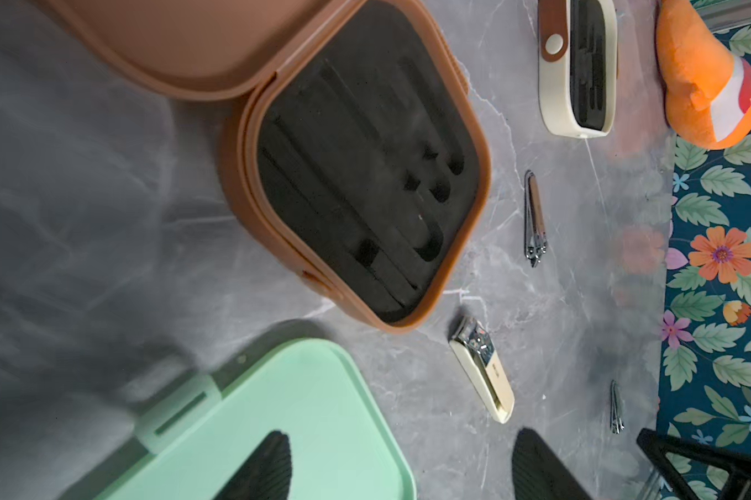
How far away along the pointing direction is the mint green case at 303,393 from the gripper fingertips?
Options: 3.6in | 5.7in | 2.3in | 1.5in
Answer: 1.5in
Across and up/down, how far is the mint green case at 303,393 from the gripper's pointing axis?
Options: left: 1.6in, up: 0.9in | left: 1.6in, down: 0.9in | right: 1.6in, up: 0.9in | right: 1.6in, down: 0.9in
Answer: left: 1.6in, down: 0.9in
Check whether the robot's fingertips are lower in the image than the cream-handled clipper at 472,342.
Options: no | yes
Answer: yes
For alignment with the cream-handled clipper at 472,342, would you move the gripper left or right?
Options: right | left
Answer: right
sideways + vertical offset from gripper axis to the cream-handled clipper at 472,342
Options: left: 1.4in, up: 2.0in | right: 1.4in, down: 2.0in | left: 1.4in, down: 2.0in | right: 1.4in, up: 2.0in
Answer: right: 1.4in, down: 2.0in
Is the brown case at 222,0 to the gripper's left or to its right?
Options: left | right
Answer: left
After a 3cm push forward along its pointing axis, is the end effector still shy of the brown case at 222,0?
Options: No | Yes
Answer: Yes
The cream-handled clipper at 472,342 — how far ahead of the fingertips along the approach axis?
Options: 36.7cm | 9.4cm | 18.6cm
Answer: 9.4cm
